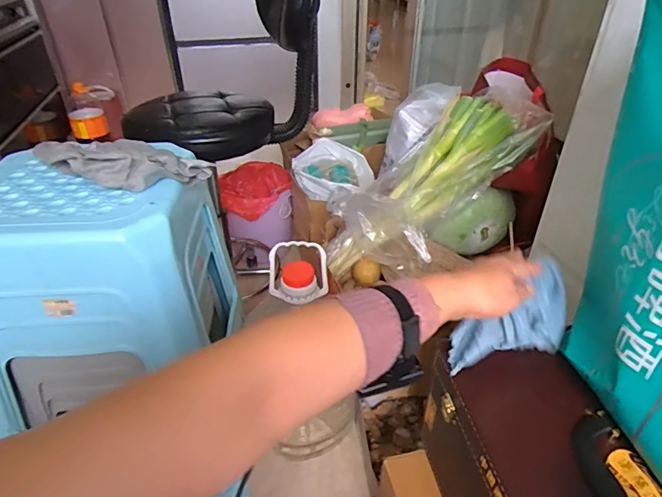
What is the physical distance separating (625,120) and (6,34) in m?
2.029

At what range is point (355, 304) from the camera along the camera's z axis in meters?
0.374

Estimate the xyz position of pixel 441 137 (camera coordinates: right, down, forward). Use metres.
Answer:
(0.225, -0.224, 0.912)

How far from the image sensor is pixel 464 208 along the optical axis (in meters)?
0.864

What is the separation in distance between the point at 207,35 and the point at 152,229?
79.58 inches

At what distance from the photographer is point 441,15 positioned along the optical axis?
1.438 metres

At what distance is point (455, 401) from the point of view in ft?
1.698

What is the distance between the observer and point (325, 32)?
2.230 meters

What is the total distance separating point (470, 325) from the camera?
1.755 feet

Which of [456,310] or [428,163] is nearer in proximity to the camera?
[456,310]

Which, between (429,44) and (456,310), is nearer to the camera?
(456,310)

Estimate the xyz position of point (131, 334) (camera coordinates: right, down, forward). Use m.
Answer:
(-0.255, 0.111, 0.568)

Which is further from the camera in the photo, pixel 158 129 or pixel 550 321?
pixel 158 129

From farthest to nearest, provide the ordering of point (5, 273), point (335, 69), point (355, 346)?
point (335, 69), point (5, 273), point (355, 346)

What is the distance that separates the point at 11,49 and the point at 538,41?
5.913ft

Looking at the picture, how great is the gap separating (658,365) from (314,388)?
30.0cm

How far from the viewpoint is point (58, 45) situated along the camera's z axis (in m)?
1.914

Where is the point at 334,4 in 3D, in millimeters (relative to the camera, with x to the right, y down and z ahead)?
(18, -1170, 2145)

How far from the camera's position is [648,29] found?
369mm

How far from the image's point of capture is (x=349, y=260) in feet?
3.179

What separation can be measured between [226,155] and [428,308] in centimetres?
64.1

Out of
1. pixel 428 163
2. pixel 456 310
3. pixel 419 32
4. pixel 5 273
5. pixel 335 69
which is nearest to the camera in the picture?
pixel 456 310

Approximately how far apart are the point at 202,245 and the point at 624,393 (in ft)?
1.851
